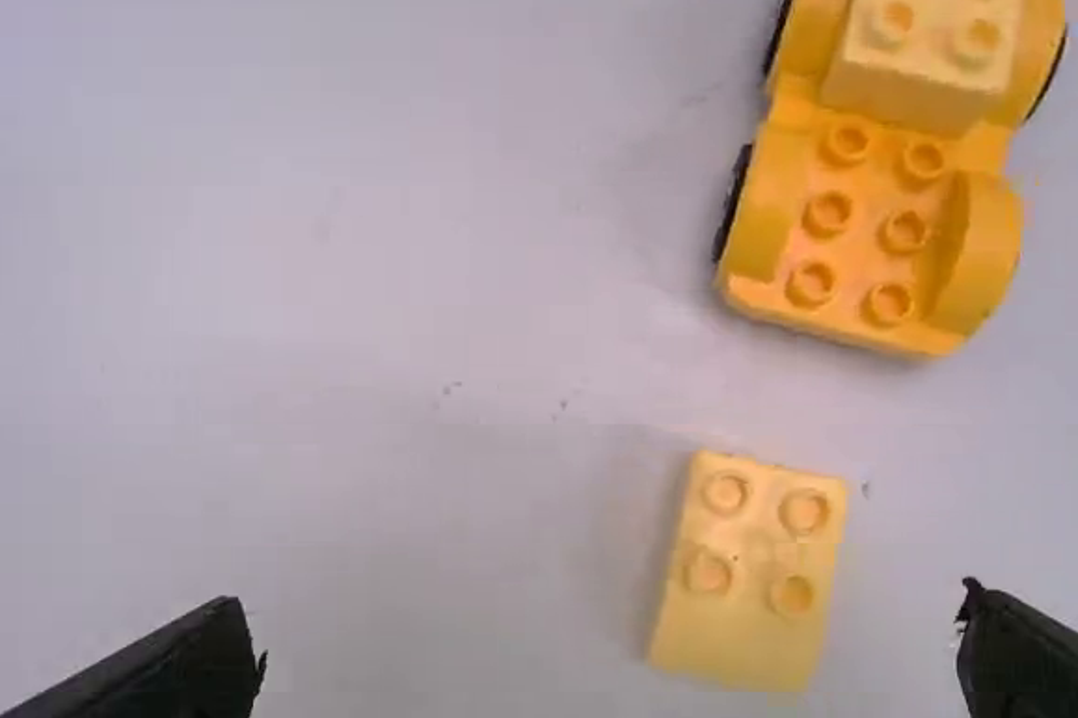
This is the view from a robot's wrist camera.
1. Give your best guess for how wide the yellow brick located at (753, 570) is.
My estimate is 32 millimetres.
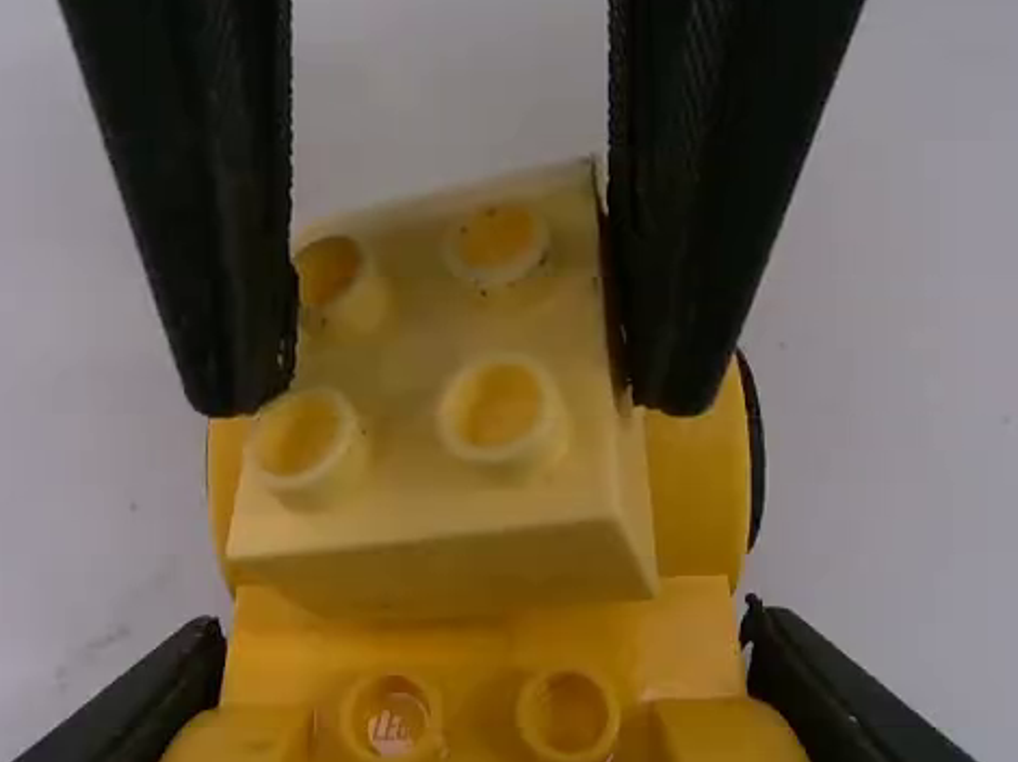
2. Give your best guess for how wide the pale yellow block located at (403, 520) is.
My estimate is 31 millimetres.
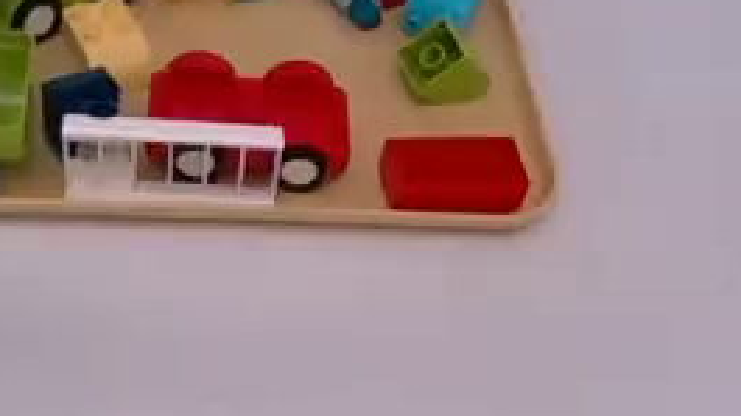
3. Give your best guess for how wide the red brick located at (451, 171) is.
My estimate is 37 millimetres.
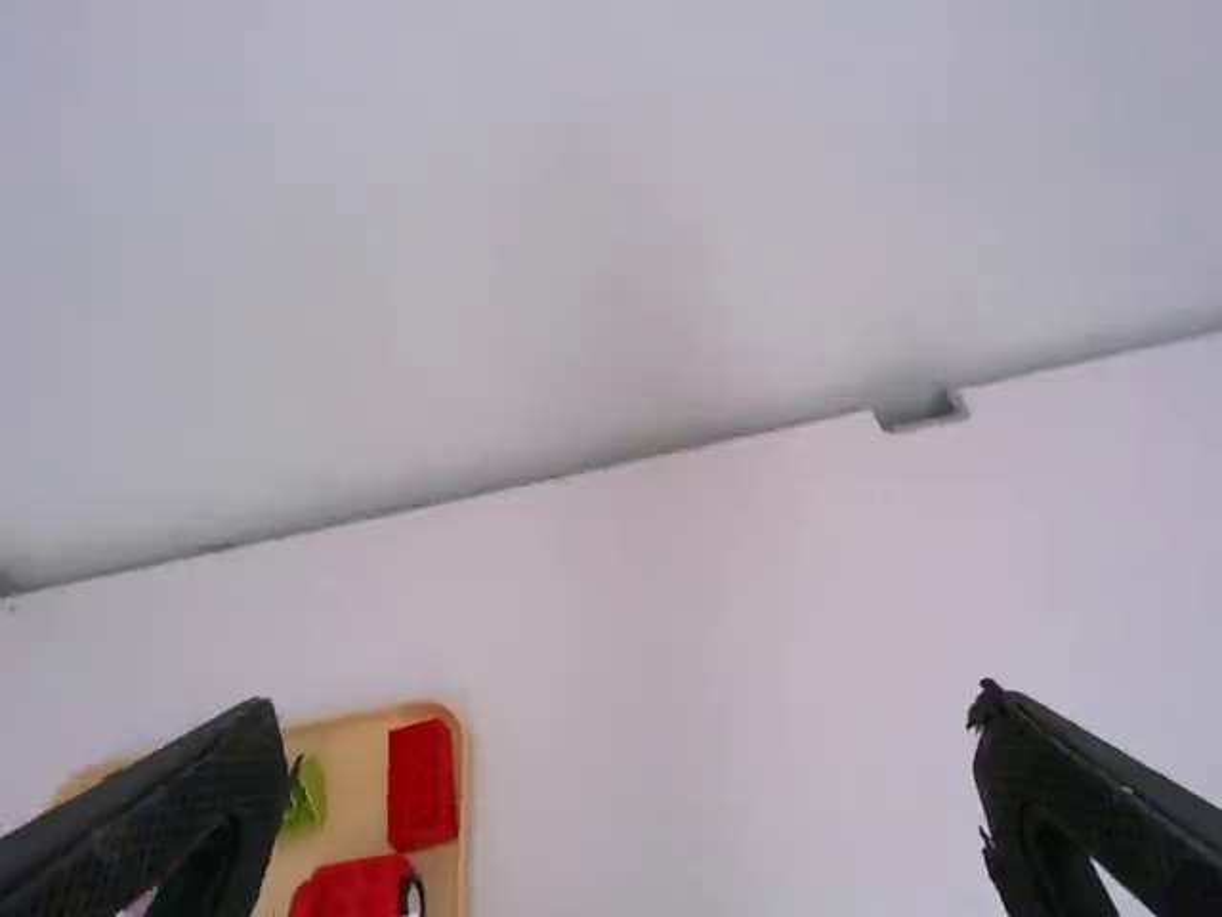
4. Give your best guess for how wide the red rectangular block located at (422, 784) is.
My estimate is 37 millimetres.
